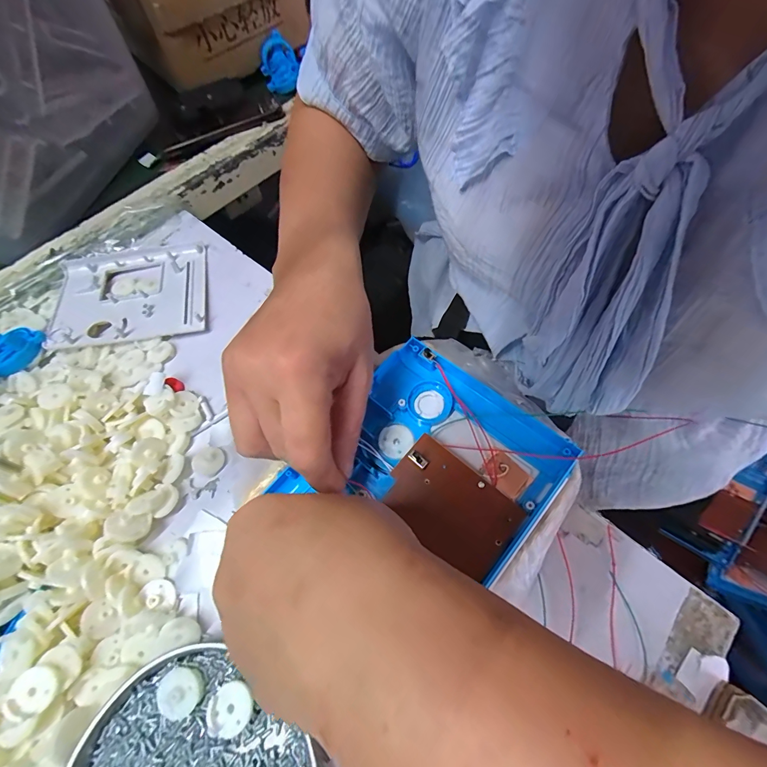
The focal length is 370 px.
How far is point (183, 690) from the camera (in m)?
0.20
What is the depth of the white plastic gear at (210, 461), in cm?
28.1
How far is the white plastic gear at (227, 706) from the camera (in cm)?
19.7
